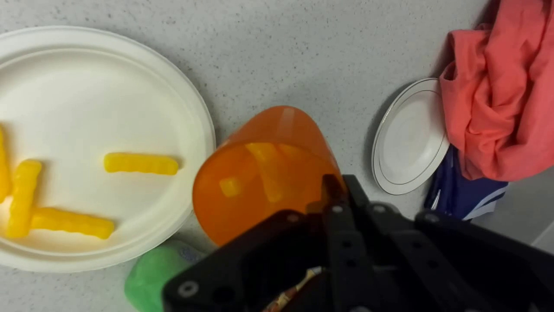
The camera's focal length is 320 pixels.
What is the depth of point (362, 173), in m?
0.409
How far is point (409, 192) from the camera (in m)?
0.509
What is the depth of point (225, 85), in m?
0.271
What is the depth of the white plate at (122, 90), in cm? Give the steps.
True size ≈ 17.7 cm
Opposite edges: (107, 31), (107, 267)
Size in pixels = 267 - 31 = 236 px
Distance from the camera = focal length · true size / size in pixels = 320 · 17.7 / 236 = 24.0 cm
